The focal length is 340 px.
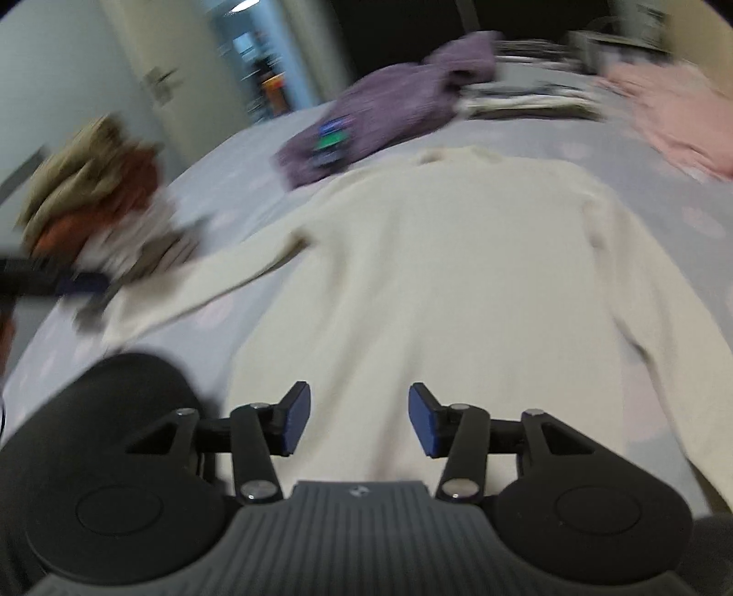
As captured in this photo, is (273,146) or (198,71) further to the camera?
(198,71)

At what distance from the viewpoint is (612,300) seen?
0.26 meters

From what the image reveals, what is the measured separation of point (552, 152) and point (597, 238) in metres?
0.23

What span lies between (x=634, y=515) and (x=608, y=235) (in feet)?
1.18

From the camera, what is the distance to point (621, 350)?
0.23 metres

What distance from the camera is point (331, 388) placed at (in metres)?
0.29

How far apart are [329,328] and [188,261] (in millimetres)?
383

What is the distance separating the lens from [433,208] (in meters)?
0.43

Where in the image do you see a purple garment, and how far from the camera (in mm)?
(390, 101), 610 mm

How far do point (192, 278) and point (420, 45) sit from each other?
5.402ft

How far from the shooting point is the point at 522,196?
15.49 inches

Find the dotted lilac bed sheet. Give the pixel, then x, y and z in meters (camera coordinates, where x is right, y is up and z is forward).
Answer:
[596,161], at (0.337, 0.224, 0.405)

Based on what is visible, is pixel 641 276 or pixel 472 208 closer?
pixel 641 276

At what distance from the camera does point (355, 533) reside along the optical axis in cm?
4.6

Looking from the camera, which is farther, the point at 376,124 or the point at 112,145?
the point at 376,124

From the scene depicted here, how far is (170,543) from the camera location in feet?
0.13

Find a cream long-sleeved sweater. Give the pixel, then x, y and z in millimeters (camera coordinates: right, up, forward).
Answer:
(435,275), at (66, 36, 347)

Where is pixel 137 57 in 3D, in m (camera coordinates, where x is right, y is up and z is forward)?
(-1.384, 1.515, 1.310)

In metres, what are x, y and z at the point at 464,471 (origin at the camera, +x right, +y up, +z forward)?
(0.019, -0.032, 0.064)

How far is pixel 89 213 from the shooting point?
0.39 meters
